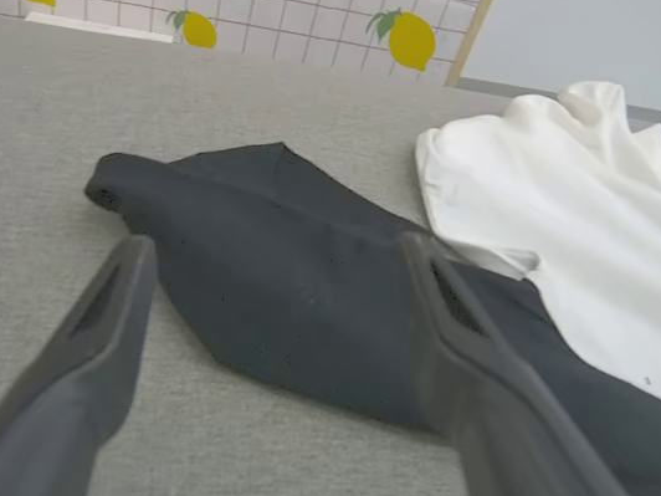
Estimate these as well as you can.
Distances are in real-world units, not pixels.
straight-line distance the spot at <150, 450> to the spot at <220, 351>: 4.2 cm
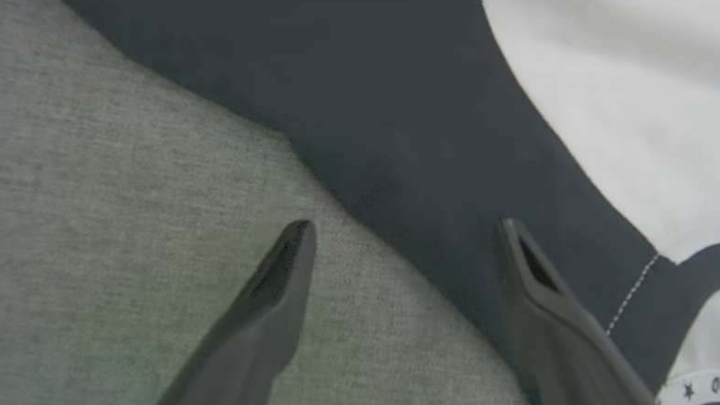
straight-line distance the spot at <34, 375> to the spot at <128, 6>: 8.5 cm
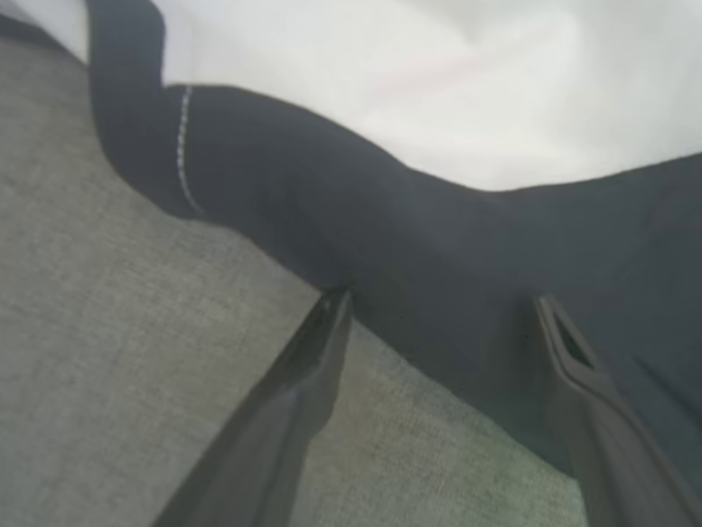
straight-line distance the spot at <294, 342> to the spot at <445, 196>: 5.2 cm
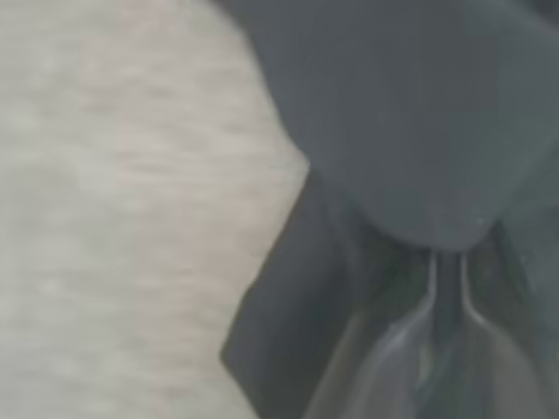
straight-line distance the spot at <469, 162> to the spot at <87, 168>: 6.9 cm
